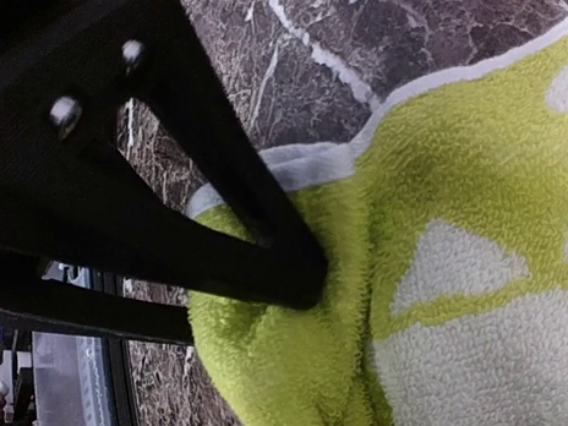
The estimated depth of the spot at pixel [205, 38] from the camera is 22 centimetres.
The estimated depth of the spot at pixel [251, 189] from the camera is 9 centimetres.
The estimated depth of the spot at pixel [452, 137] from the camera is 8 centimetres.
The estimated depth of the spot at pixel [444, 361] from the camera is 7 centimetres.
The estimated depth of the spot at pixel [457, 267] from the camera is 7 centimetres.
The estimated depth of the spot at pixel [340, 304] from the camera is 9 centimetres.
